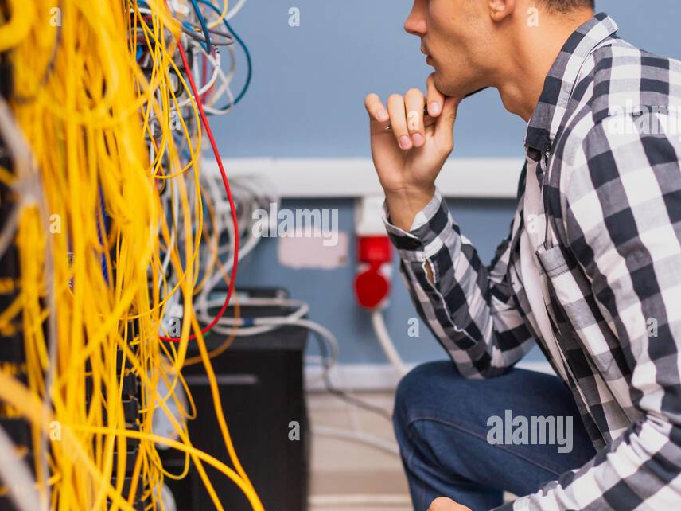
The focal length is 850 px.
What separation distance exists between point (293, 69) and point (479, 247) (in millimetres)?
559

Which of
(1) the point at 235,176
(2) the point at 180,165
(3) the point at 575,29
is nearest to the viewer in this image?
(3) the point at 575,29

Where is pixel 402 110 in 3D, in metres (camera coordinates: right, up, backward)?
(0.07, 0.18, -1.03)

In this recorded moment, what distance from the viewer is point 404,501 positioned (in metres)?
1.54

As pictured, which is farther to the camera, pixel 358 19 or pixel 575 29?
pixel 358 19

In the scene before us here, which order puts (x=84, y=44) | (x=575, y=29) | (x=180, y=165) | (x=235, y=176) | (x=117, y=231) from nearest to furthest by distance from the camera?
(x=84, y=44) < (x=117, y=231) < (x=575, y=29) < (x=180, y=165) < (x=235, y=176)

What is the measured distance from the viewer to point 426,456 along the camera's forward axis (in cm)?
111

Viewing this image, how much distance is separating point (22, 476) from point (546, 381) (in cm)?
78

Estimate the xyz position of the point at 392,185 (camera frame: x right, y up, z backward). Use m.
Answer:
(0.06, 0.09, -1.06)

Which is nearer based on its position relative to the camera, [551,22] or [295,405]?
[551,22]

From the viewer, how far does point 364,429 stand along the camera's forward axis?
1.75 metres

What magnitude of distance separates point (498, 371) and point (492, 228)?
750mm

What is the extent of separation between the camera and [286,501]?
1329mm

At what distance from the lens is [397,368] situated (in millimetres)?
1852

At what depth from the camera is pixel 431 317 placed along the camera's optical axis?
3.63 feet

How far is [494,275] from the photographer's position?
119 centimetres

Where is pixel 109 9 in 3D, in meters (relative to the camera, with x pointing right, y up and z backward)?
(-0.16, 0.16, -0.56)

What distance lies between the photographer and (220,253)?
1.67 metres

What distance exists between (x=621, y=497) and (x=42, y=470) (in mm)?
471

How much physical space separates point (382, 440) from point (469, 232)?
0.50 m

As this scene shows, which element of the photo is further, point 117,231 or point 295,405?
point 295,405

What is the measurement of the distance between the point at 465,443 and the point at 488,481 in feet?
0.19

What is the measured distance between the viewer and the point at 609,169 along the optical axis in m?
0.72
